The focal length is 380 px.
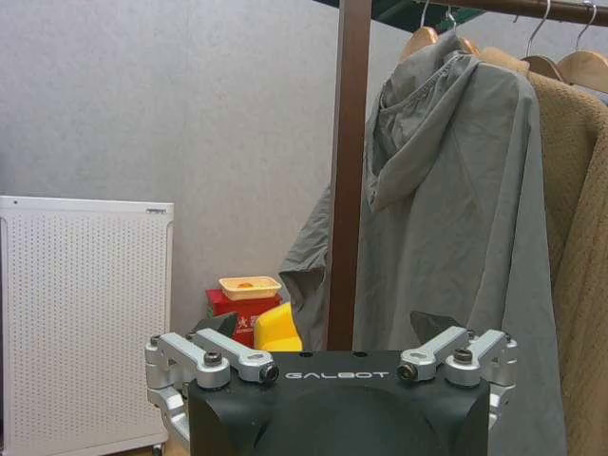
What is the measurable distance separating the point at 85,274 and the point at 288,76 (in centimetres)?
136.2

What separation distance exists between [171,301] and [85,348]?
0.449 metres

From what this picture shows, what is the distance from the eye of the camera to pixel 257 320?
1830mm

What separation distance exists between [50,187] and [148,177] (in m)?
0.396

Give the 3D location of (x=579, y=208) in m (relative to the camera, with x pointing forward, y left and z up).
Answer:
(0.384, -0.285, 0.026)

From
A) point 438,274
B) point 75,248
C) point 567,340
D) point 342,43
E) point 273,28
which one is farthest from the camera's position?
point 273,28

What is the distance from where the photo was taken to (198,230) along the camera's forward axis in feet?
6.172

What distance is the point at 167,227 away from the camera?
154.9 centimetres

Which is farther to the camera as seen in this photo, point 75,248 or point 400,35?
point 400,35

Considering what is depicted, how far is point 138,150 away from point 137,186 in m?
0.166

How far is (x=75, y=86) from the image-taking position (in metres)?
1.586

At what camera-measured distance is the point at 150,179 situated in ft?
5.770

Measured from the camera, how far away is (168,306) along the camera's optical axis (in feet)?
5.252

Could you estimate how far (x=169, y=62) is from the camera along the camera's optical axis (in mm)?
1729

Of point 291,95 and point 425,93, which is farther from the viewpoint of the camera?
point 291,95

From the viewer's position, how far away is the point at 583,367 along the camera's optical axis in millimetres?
356

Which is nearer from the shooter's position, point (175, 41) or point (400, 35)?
point (175, 41)

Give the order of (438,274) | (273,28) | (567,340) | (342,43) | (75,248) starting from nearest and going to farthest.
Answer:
(567,340), (438,274), (342,43), (75,248), (273,28)

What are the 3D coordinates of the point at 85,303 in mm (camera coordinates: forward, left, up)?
(1463, 862, -276)

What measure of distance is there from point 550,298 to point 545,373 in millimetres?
69

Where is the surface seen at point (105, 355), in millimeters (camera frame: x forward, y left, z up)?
(1520, 814, -500)

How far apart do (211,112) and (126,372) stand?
4.091 ft

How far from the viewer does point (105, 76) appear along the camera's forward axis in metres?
1.628
